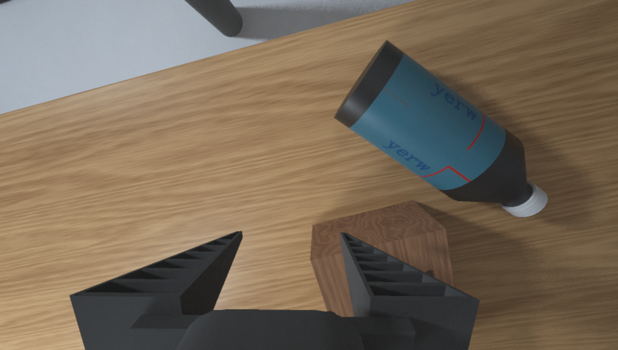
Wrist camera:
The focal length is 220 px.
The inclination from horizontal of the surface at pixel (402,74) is 23 degrees.
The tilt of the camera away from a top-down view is 14 degrees.
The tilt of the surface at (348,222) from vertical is 0 degrees.
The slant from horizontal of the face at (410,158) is 54 degrees.
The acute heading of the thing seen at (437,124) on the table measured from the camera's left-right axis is 33 degrees.
